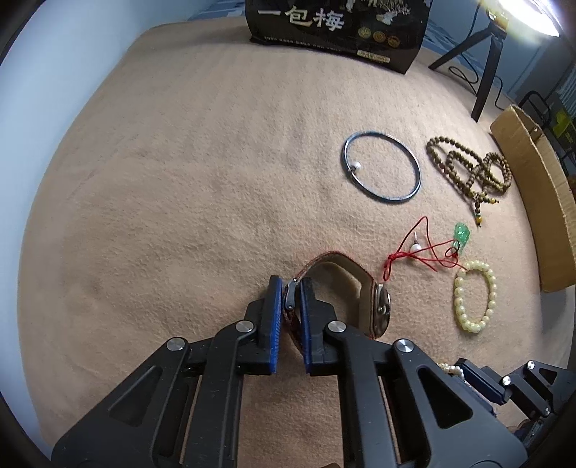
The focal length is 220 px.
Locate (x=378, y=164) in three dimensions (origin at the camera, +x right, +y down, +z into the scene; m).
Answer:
(0.070, -0.050, 0.161)

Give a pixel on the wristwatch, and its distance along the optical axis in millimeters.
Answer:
[364,295], 113 millimeters

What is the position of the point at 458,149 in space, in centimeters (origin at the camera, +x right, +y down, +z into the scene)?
(18.5, -8.5, 17.9)

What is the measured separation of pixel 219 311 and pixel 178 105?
18.9 centimetres

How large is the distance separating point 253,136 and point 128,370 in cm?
20.0

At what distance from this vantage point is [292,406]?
0.334 ft

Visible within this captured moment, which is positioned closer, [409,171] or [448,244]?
[448,244]

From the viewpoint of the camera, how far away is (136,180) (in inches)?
5.67

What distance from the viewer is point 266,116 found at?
171 mm

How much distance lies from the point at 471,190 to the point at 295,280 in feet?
0.595

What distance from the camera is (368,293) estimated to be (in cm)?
10.9

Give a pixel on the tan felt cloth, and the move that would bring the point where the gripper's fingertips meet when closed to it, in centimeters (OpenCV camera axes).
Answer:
(202, 173), offset (-6.3, -7.4, 1.8)

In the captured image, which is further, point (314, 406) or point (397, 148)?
point (397, 148)

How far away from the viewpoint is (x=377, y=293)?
0.106m

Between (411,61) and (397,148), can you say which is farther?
(411,61)

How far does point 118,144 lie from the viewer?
156 millimetres

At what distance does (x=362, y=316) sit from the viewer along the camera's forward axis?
0.109m

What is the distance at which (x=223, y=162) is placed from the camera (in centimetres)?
15.3

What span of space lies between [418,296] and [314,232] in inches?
3.35
